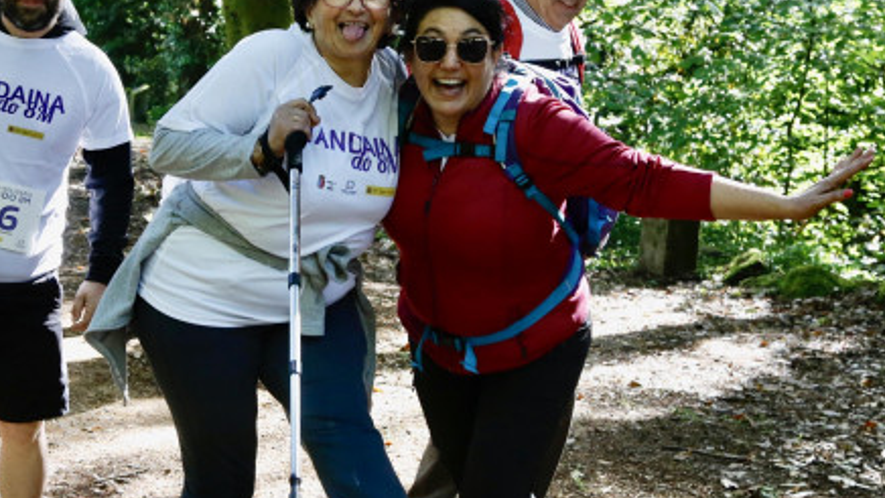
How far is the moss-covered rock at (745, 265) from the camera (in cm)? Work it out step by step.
Edge pixels: (720, 281), (767, 263)
True size ~ 37.4 cm
Size in the image = sqrt((767 - 720)**2 + (281 - 263)**2) = 50 px
Focal length ~ 1390 px
Depth = focal length * true size / size in the image = 1390 * 37.4 / 50 = 1039.7 cm
